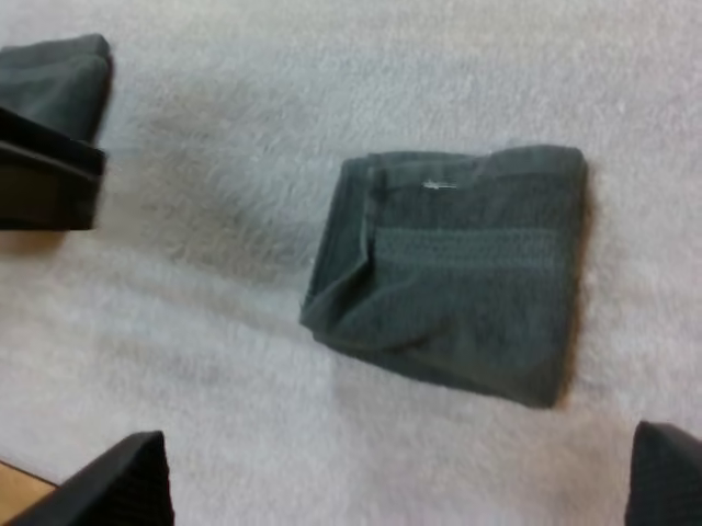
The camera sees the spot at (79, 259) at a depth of 535 mm.
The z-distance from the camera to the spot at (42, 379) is 515 mm.
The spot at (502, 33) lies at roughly 456 mm from the camera.
